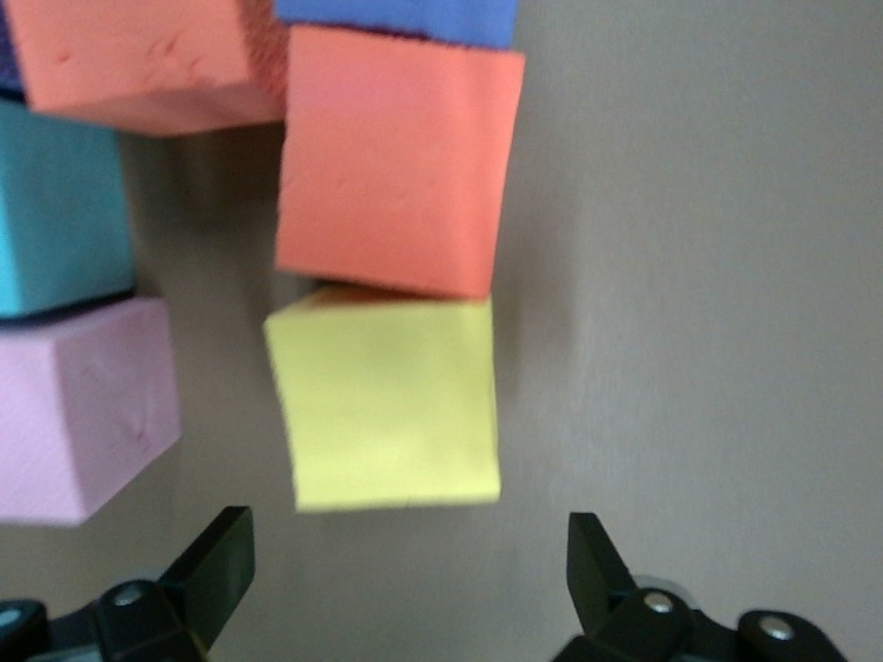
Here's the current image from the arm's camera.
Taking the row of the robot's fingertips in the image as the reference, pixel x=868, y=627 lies below it.
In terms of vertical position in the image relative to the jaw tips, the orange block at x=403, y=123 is further up.
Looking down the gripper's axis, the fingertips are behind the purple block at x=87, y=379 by 9 mm.
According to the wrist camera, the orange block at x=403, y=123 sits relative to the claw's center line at 118 mm up.
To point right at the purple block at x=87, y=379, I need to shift 104 mm left and 48 mm up.
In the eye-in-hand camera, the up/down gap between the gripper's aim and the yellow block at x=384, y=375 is 53 mm up.
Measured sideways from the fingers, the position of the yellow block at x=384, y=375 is 7 mm left.
